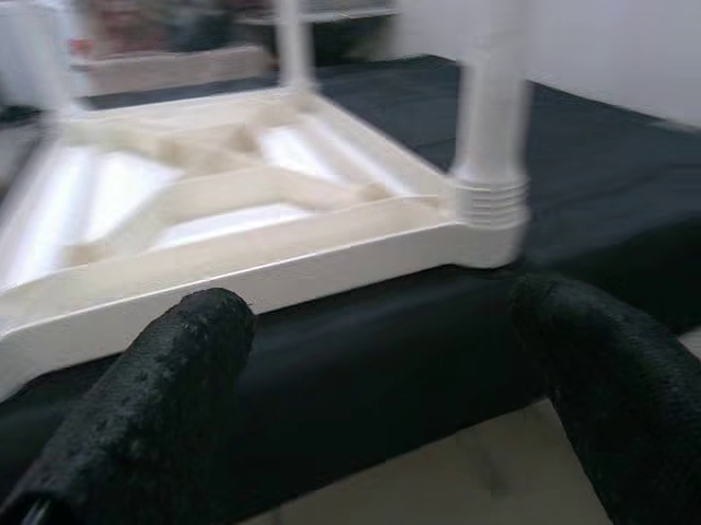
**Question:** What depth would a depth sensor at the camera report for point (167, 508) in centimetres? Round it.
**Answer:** approximately 6 centimetres

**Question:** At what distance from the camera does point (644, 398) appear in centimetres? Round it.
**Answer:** approximately 7 centimetres

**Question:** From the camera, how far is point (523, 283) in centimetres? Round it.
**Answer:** approximately 10 centimetres

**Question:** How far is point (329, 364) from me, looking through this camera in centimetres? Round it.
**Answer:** approximately 27 centimetres

